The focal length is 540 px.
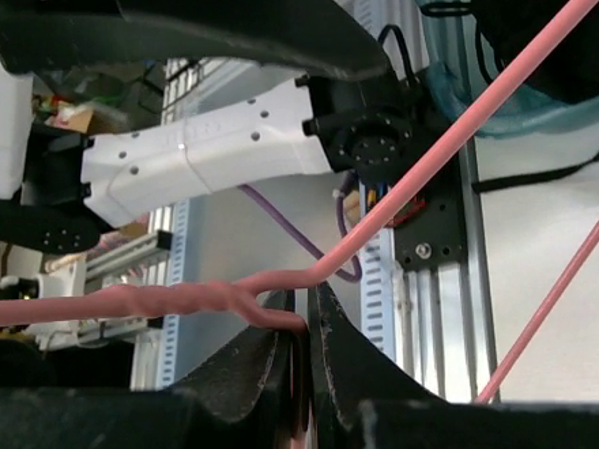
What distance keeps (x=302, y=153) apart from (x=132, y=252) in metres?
0.530

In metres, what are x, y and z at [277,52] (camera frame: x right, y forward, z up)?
(-0.006, 0.144, 0.047)

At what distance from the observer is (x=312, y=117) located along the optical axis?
391mm

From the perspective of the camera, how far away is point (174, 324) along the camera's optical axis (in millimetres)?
760

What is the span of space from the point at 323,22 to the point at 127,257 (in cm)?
77.1

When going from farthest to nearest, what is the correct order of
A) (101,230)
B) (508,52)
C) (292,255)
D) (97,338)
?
1. (97,338)
2. (292,255)
3. (101,230)
4. (508,52)

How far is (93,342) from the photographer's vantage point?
909mm

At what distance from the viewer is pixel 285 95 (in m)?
0.407

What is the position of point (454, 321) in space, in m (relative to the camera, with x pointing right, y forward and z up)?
(0.129, 0.440, -0.081)

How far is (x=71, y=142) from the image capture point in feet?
1.433

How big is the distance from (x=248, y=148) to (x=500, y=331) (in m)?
0.239

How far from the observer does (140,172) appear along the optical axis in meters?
0.417

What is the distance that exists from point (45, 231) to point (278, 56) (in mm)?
354

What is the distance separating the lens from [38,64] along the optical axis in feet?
0.566

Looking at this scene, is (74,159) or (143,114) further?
(143,114)

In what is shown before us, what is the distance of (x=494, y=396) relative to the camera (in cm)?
40.0

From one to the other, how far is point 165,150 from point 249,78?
0.395m

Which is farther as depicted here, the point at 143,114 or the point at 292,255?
the point at 143,114

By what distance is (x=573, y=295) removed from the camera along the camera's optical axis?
37.4 cm

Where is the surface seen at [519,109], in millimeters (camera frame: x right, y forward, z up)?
(151, 360, 79)

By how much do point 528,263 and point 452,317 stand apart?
0.255 feet

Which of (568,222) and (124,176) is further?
(124,176)

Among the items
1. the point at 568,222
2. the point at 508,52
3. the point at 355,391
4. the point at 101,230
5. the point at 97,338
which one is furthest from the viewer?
the point at 97,338
